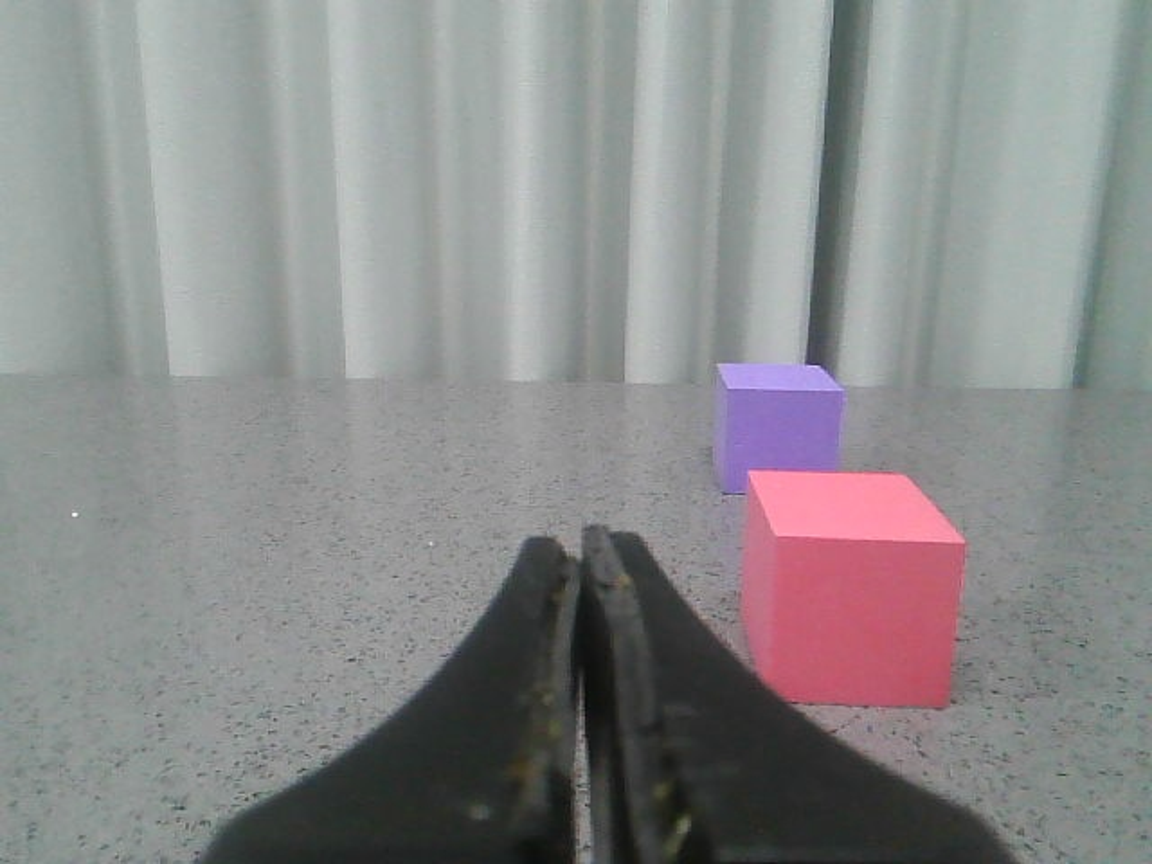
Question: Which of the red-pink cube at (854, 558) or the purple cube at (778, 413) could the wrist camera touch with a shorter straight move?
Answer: the red-pink cube

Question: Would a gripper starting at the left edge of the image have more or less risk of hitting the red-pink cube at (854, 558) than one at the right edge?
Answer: less

